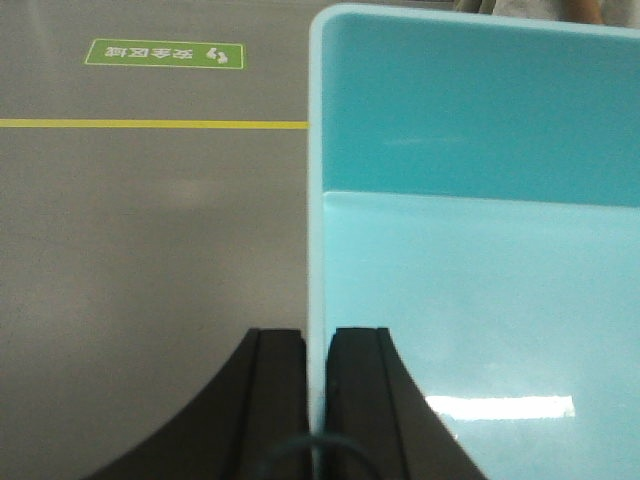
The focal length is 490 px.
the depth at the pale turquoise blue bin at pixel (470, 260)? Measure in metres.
about 0.274 metres
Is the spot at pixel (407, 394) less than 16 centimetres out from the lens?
yep
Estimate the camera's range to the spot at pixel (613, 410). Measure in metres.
about 0.203 metres
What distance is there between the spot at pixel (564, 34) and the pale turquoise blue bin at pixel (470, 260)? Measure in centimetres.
about 13.3 centimetres
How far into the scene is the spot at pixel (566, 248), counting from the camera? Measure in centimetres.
about 31.1 centimetres
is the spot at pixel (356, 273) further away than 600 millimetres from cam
nope
